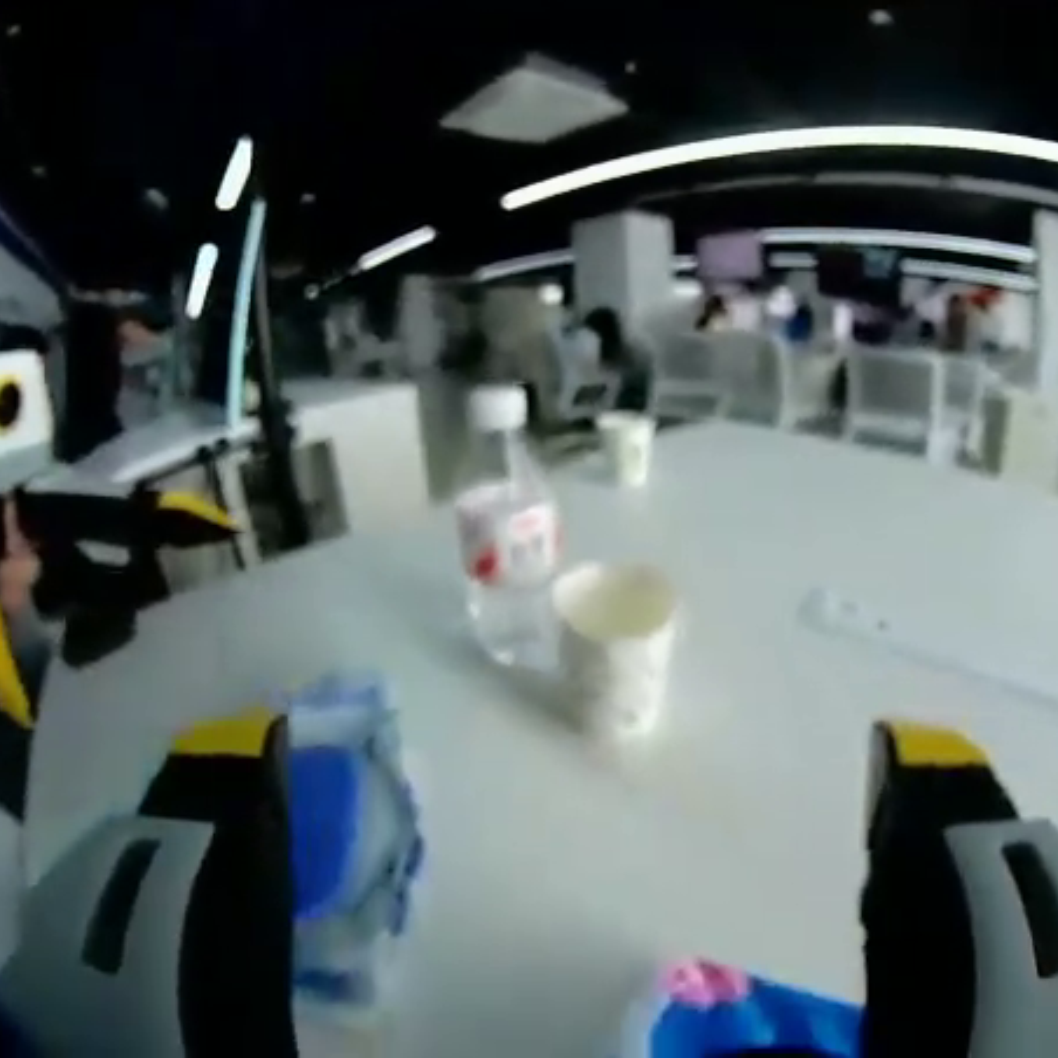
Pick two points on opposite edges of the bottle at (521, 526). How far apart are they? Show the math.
True size ≈ 5.9 cm
Opposite edges: (460, 533), (558, 522)
Size in the image = √((558 − 460)² + (533 − 522)²) = 99 px
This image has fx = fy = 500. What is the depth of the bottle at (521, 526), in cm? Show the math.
Depth = focal length × true size ÷ size in the image = 500 × 5.9 ÷ 99 = 29.8 cm
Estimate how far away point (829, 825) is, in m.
0.181
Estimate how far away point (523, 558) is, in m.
0.291
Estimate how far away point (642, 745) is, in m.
0.249
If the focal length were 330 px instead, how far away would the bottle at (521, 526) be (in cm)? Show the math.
Depth = focal length × true size ÷ size in the image = 330 × 5.9 ÷ 99 = 19.7 cm
